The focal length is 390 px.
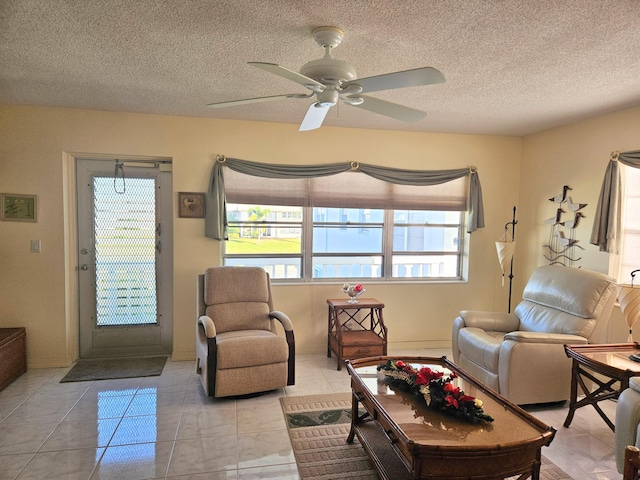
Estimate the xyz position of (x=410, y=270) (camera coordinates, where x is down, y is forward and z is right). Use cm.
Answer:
(36, 456, 107)

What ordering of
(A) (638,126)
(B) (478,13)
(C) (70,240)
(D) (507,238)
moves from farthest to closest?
(D) (507,238)
(C) (70,240)
(A) (638,126)
(B) (478,13)

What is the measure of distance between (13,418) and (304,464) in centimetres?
214

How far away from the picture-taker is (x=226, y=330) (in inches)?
136

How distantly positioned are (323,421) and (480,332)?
1623 mm

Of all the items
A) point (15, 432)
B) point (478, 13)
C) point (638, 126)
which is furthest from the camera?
point (638, 126)

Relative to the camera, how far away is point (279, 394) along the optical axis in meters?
3.20

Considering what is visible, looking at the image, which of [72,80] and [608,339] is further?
[608,339]

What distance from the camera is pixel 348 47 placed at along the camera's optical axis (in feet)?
7.34

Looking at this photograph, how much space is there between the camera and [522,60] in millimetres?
2383

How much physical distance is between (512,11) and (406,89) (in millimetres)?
1134

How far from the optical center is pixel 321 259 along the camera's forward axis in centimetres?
435

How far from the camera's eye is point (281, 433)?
2.61 m

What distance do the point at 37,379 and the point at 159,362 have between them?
39.2 inches

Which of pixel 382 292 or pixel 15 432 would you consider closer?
pixel 15 432

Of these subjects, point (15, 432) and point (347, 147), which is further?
point (347, 147)

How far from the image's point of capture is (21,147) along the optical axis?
3541 millimetres

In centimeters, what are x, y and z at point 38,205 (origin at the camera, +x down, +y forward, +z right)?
(-32, 359, -262)

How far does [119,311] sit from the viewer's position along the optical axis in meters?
3.99

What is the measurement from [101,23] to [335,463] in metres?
2.74

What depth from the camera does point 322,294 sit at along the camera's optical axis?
423 cm

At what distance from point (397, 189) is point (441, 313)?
5.06 ft

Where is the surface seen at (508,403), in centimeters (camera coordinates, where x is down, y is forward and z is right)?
(87, 205, 100)
